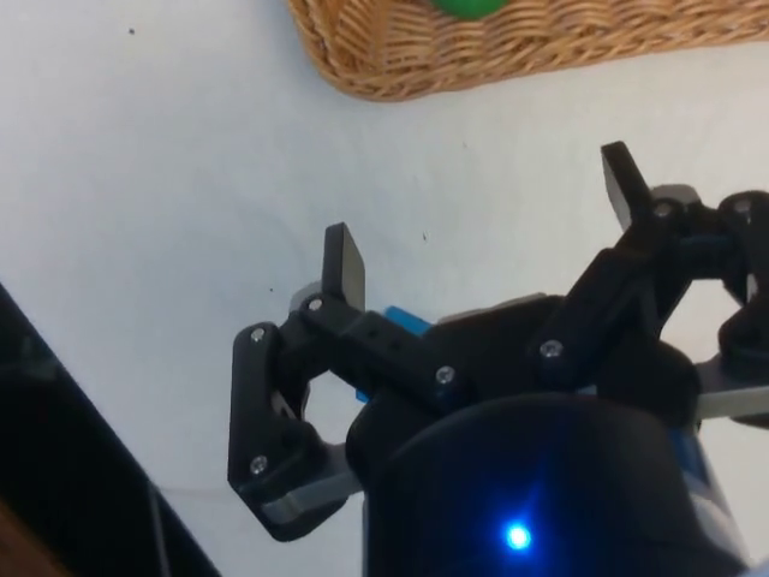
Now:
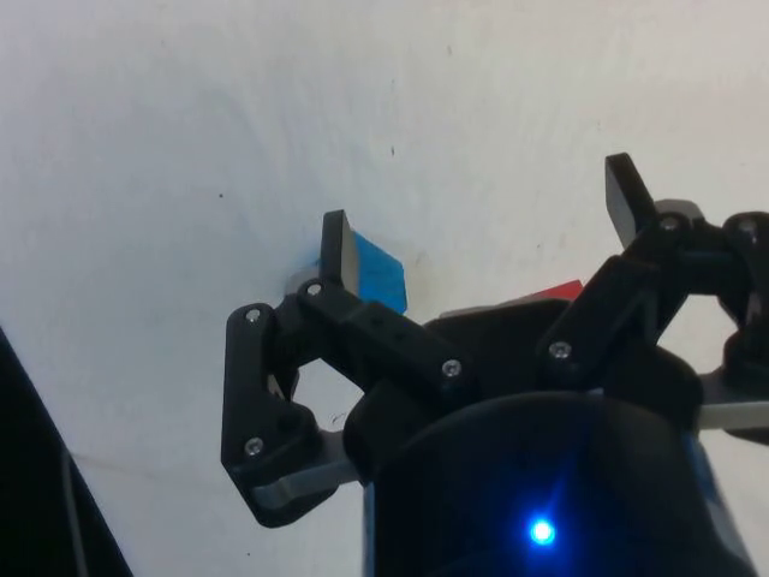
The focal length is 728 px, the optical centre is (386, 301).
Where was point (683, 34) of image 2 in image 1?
[702, 102]
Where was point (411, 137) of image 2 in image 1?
[439, 224]
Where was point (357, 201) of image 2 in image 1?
[396, 283]
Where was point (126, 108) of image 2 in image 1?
[176, 229]
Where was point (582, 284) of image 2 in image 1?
hidden
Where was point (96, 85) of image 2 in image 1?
[147, 214]
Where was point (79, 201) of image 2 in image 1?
[148, 306]
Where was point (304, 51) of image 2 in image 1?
[327, 164]
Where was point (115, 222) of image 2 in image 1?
[182, 321]
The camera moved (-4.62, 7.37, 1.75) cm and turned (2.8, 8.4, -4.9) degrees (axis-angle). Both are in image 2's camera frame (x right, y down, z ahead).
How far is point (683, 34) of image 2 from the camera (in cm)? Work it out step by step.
Match in image 1: (702, 102)
Lens distortion: small
Without the rotation = (702, 102) rotated by (-2.8, -8.4, 4.9) degrees = (592, 170)
Shift in y = 170 - 34 = 136 px
Pixels from centre = 170 - 301 = -131 px
Depth = (focal length × move down - pixels from centre × move ahead) / shift = (728 × 7.37 - (-131) × 1.75) / 136 = (5365.36 - (-229.25)) / 136 = 5594.61 / 136 = 41.1 cm
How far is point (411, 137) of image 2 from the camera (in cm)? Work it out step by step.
Match in image 1: (439, 224)
Lens distortion: small
Without the rotation = (439, 224) rotated by (-2.8, -8.4, 4.9) degrees = (337, 260)
Shift in y = 260 - 137 = 123 px
Pixels from centre = 260 - 301 = -41 px
Depth = (focal length × move down - pixels from centre × move ahead) / shift = (728 × 7.37 - (-41) × 1.75) / 123 = (5365.36 - (-71.75)) / 123 = 5437.11 / 123 = 44.2 cm
